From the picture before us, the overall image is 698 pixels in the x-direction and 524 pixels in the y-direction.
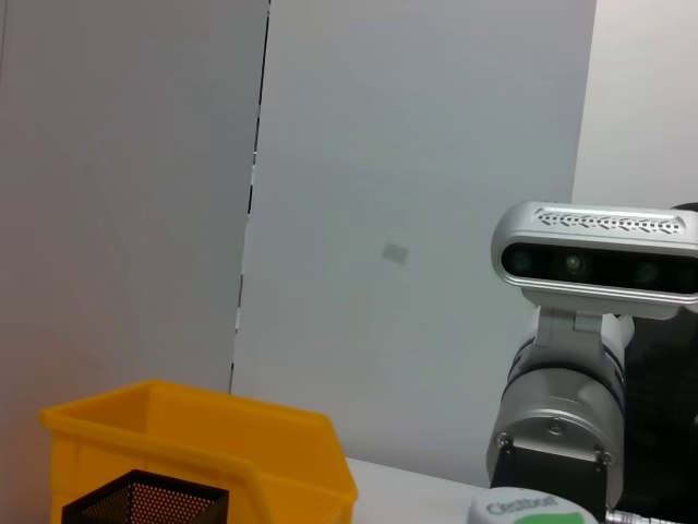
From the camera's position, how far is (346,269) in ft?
2.765

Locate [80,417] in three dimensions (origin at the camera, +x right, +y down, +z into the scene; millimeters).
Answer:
(-208, 122, 535)

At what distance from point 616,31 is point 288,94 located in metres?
1.297

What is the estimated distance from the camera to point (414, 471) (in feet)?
2.761

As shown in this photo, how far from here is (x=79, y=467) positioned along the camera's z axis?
502mm

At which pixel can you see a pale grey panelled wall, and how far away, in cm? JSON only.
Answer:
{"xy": [414, 164], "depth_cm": 82.2}

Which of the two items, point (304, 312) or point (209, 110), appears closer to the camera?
point (209, 110)

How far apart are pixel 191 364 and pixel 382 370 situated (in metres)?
0.236

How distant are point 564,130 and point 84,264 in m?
0.552

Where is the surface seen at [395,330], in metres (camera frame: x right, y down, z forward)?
(0.068, 0.083, 0.834)

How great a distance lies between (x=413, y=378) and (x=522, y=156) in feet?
0.991

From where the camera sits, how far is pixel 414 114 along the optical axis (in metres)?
0.820

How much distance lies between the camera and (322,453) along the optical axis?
56.6 cm

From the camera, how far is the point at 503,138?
2.629 feet

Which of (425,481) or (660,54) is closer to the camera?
(425,481)

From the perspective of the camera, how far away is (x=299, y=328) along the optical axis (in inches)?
33.78

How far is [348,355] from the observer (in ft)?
2.782

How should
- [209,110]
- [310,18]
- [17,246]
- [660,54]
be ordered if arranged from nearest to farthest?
1. [17,246]
2. [209,110]
3. [310,18]
4. [660,54]
